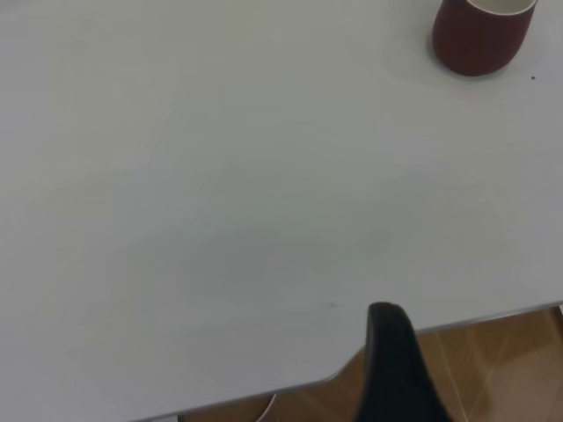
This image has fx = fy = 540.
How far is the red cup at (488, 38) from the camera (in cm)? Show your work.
Real size ≈ 9.5 cm
Endpoints: (432, 38), (524, 38)
Apparent size = 524 - 432 = 92 px
Depth = focal length · real size / apparent size = 540 · 9.5 / 92 = 55.8 cm
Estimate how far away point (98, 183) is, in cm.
54.0
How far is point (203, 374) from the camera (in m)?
0.461
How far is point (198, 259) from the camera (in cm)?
50.5
